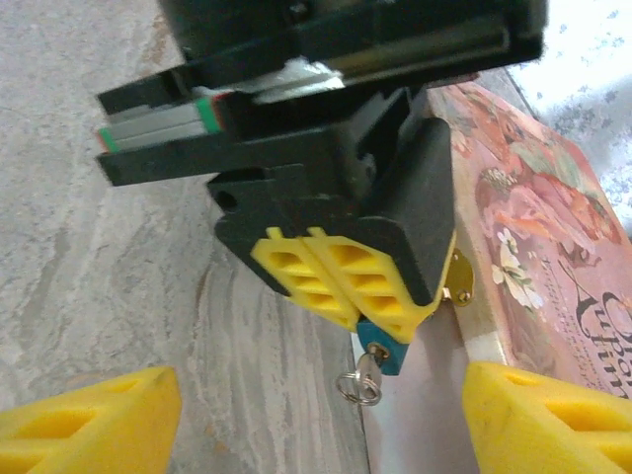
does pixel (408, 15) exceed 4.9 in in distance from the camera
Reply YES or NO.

NO

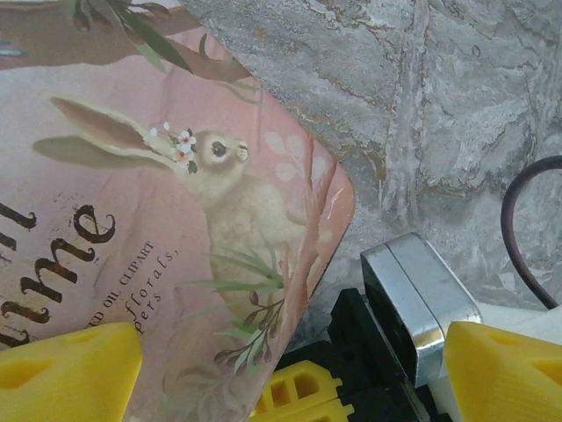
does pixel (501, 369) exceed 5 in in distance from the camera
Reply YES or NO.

NO

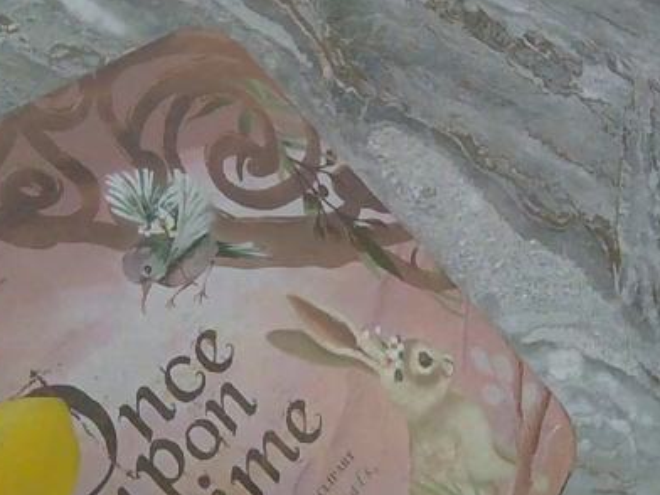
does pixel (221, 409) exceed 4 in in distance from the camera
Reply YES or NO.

YES

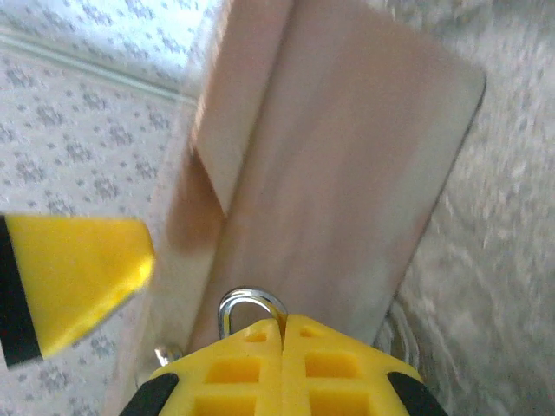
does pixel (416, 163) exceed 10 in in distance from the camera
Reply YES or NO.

NO

